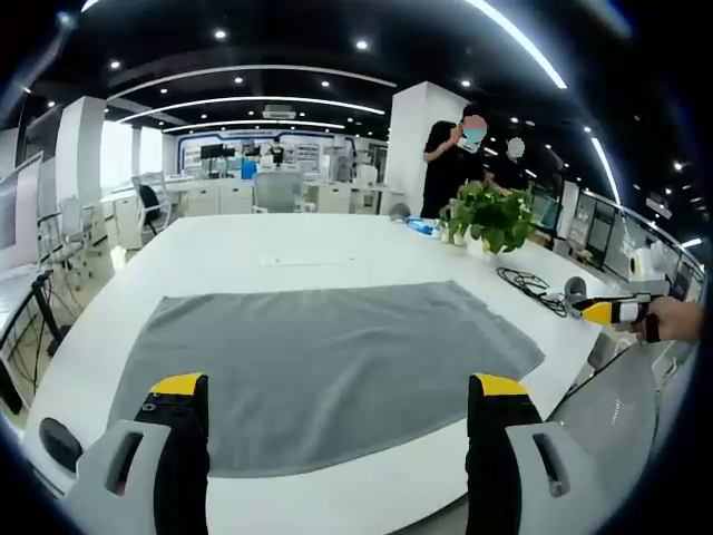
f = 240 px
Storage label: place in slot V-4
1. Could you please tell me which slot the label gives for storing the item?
The label gives slot V-4.
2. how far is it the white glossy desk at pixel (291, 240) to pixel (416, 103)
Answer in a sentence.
The white glossy desk at pixel (291, 240) and pixel (416, 103) sit about 372.6 cm from each other.
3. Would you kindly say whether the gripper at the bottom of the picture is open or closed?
It looks open.
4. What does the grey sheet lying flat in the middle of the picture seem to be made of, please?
It seems to be made of fabric.
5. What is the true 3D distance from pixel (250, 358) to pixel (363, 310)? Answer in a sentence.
The estimated distance from pixel (363, 310) to pixel (250, 358) is 22.5 cm.
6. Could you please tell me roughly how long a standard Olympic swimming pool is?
A standard Olympic swimming pool is 50 metres long.
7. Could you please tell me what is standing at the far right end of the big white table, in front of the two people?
It is a leafy green potted plant.
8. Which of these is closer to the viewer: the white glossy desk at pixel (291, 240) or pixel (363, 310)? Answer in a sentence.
Of the white glossy desk at pixel (291, 240) and pixel (363, 310), the shallower in depth is pixel (363, 310).
